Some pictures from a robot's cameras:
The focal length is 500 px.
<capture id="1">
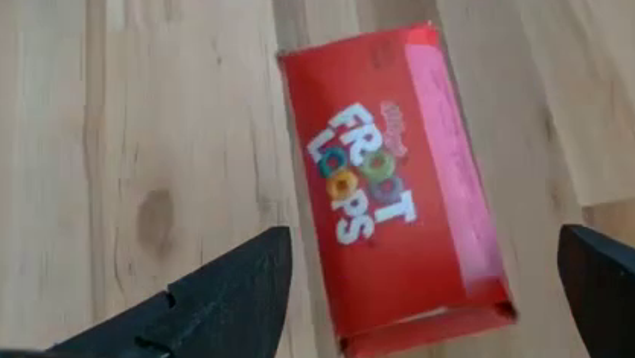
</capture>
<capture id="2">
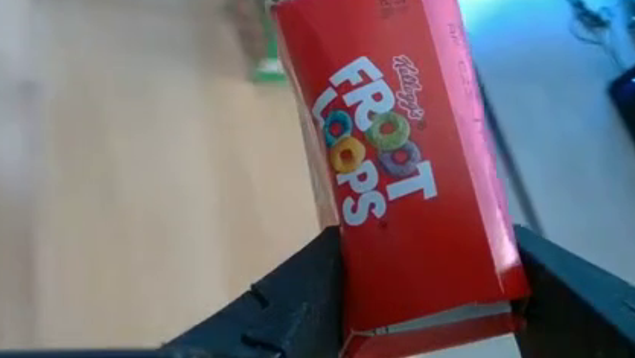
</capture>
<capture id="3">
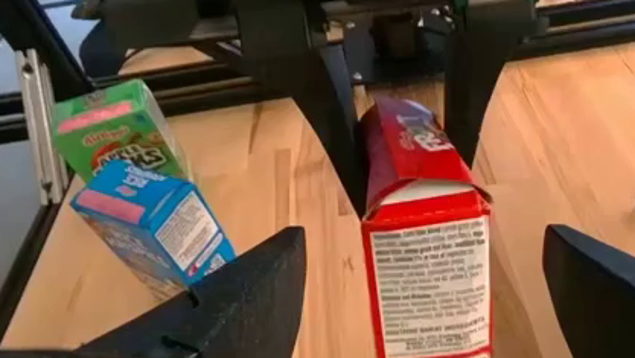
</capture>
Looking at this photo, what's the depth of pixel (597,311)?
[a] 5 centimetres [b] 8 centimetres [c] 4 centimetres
b
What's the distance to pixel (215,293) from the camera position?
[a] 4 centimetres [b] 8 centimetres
b
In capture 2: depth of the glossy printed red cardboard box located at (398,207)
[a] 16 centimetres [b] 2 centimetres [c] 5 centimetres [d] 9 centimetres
d
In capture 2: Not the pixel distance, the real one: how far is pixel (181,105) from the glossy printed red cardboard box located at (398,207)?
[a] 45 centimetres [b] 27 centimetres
b
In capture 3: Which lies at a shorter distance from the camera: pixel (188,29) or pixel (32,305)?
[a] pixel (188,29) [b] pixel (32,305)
a
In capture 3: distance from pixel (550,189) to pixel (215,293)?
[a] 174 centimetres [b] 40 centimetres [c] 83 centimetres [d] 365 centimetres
b
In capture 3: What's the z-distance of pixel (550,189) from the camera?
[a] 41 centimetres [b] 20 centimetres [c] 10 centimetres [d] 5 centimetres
a
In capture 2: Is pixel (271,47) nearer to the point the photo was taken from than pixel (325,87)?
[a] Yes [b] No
b
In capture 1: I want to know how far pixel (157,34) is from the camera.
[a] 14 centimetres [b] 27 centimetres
b
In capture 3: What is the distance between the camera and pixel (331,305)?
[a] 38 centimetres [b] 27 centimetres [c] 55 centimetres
a
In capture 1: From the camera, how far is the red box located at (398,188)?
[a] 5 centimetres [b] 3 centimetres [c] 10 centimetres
c
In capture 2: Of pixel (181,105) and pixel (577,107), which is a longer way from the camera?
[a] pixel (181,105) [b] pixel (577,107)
b
